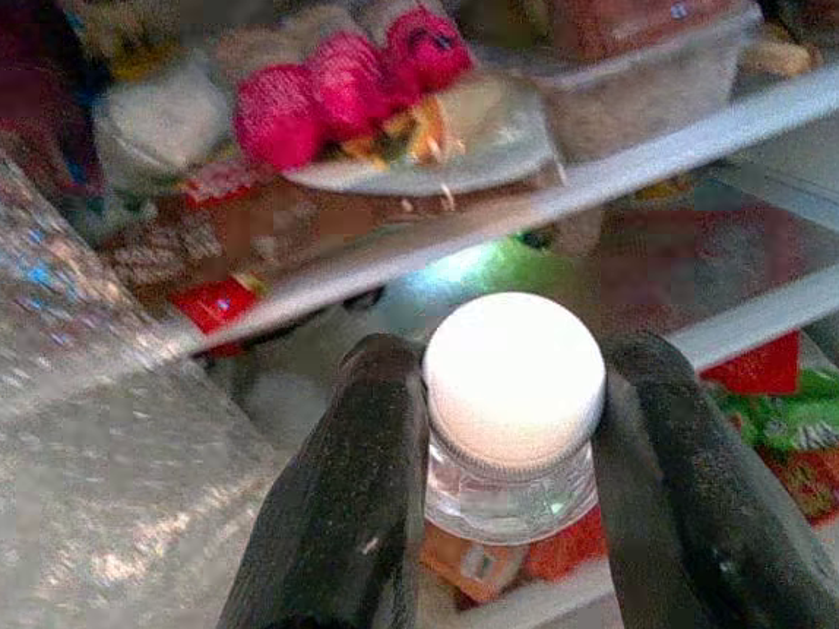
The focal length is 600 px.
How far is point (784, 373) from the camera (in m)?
0.459
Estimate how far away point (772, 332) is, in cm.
43.0
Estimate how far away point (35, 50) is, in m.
0.310
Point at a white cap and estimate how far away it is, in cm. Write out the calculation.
Pixel: (513, 364)
Endpoints: (514, 293), (514, 474)
Span in the image = 474 − 293 = 181 px
Physical span ≈ 2.7 cm
Distance from the camera = focal length × physical span ÷ span in the image = 600 × 2.7 ÷ 181 = 9.0 cm
